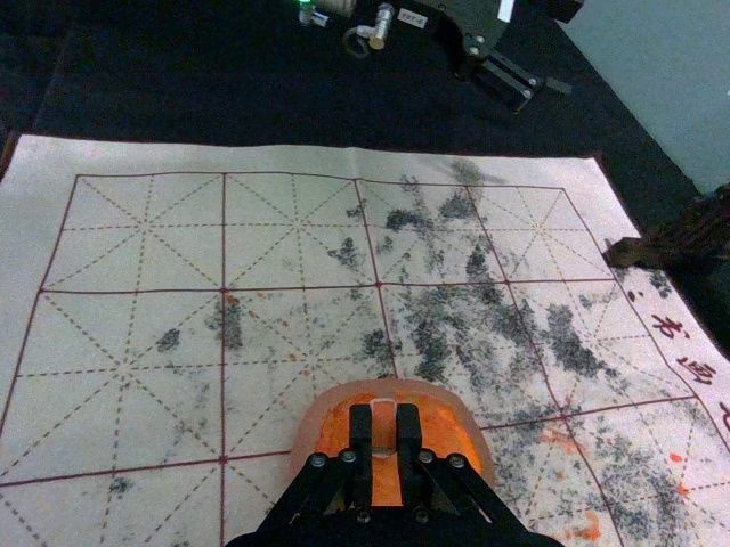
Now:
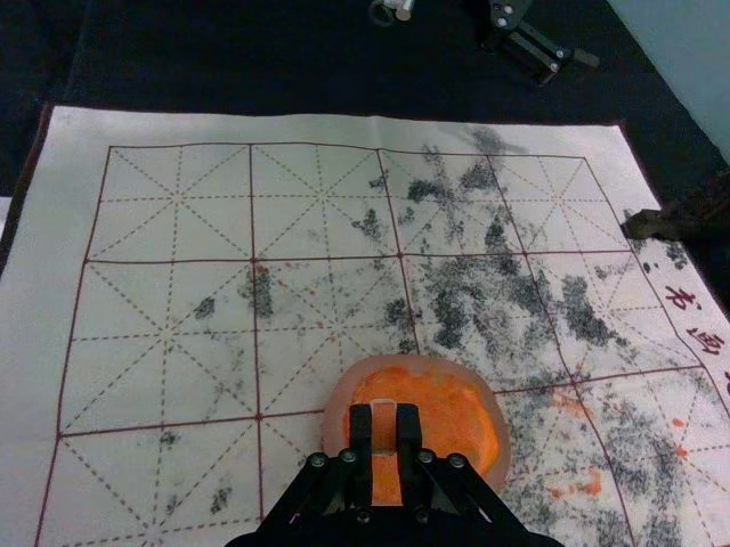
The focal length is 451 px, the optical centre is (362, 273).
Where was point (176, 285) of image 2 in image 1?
[138, 316]
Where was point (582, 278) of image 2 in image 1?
[567, 307]
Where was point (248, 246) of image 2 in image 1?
[218, 276]
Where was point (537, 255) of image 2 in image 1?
[520, 284]
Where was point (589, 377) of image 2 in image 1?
[579, 410]
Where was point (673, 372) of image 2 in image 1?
[666, 403]
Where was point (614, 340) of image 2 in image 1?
[603, 370]
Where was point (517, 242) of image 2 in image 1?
[499, 270]
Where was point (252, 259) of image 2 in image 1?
[222, 289]
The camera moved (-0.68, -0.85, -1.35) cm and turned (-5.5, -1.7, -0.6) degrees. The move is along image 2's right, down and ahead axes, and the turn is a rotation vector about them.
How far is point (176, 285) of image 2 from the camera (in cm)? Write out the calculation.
Same point in image 1: (138, 316)
Lens distortion: small
Corrected for the turn = (138, 316) rotated by (5.5, 1.7, 0.6) degrees = (155, 270)
Parallax in x = 155 − 176 = -21 px
Pixels from centre = 155 − 362 = -207 px
Depth = (focal length × move right − pixels from centre × move ahead) ÷ parallax = (451 × (-0.68) − (-207) × (-1.35)) ÷ (-21) = (-306.68 − 279.45) ÷ (-21) = -586.13 ÷ (-21) = 27.9 cm
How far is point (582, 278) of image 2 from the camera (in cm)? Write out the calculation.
Same point in image 1: (567, 307)
Lens distortion: small
Corrected for the turn = (567, 307) rotated by (5.5, 1.7, 0.6) degrees = (583, 266)
Parallax in y = 266 − 278 = -12 px
Pixels from centre = 266 − 273 = -7 px
Depth = (focal length × move down − pixels from centre × move ahead) ÷ parallax = (451 × (-0.85) − (-7) × (-1.35)) ÷ (-12) = (-383.35 − 9.45) ÷ (-12) = -392.8 ÷ (-12) = 32.7 cm
